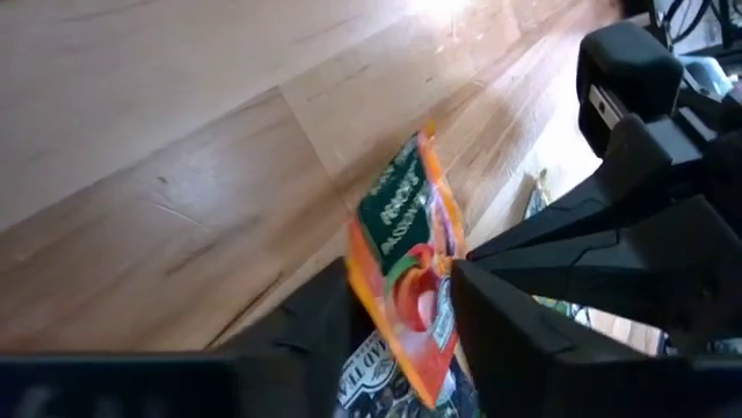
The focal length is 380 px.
Let me know the depth of the orange packet @ <408, 276>. In metres, please. Just the number.
0.11
